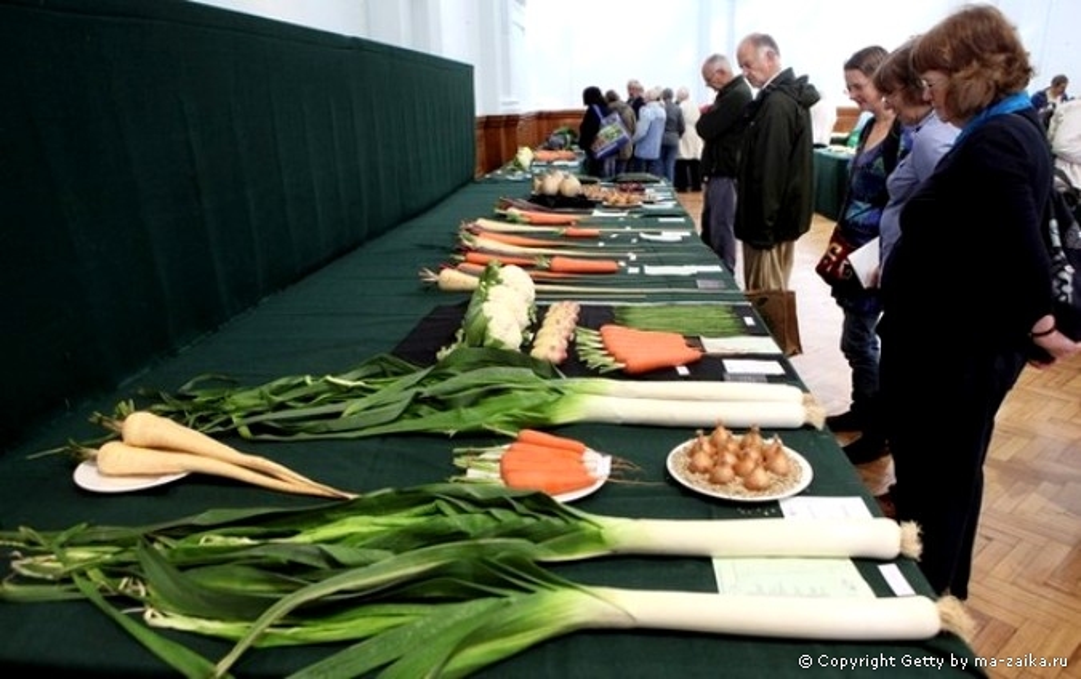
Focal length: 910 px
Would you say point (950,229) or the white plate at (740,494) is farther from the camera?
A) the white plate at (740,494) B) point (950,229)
B)
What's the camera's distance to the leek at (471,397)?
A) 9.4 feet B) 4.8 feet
B)
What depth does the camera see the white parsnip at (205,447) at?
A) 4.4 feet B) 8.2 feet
A)
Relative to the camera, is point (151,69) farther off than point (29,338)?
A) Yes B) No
A)
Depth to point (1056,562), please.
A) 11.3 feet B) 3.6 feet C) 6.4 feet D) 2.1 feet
C)
